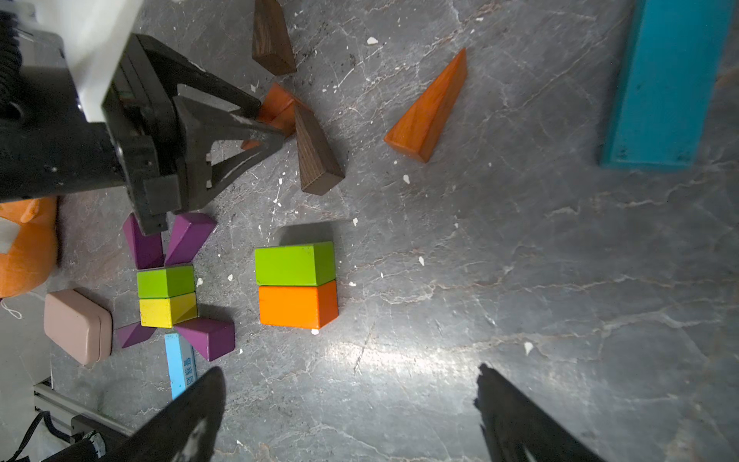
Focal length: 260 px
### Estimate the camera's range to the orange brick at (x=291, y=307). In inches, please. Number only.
7.9

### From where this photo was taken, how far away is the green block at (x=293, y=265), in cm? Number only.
19.9

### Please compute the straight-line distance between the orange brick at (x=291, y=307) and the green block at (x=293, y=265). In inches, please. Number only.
1.2

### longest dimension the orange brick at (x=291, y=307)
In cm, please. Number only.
6.4

